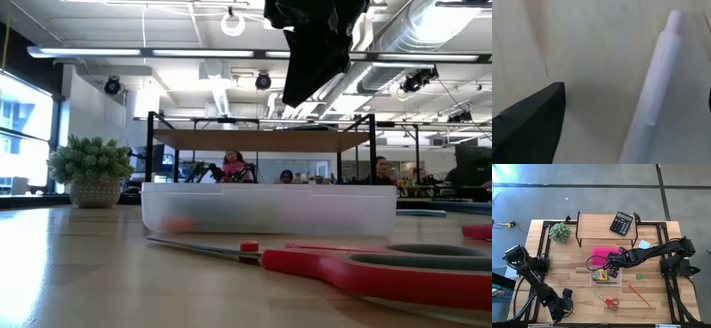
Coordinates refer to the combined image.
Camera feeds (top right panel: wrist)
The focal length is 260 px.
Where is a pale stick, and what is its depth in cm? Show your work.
Position in the image: (651, 104)
Edges: (639, 100), (659, 106)
Size in pixels = sqrt((659 - 639)^2 + (106 - 100)^2) = 21 px
Actual size: about 1.0 cm
Depth = focal length * actual size / size in pixels = 260 * 1.0 / 21 = 12.4 cm
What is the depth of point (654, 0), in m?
0.131
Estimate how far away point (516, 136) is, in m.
0.064
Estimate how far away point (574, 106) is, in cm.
12.2
